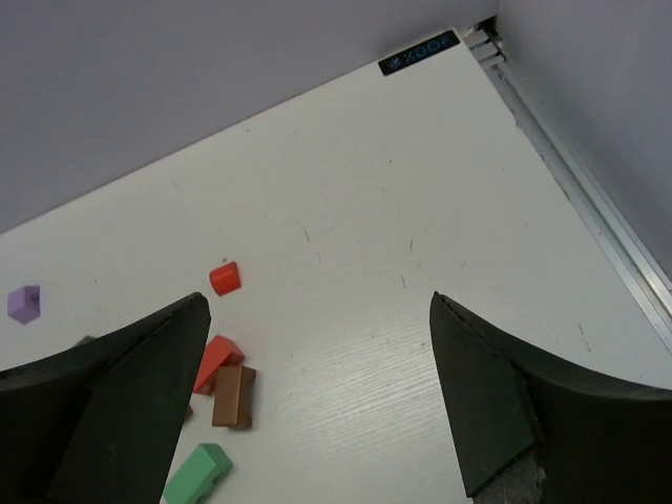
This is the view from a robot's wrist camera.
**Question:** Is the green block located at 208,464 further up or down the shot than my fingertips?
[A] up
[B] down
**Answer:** B

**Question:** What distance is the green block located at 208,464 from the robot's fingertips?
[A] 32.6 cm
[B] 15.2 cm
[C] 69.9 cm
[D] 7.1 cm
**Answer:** A

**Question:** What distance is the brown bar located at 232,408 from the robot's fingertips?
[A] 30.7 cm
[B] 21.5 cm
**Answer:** A

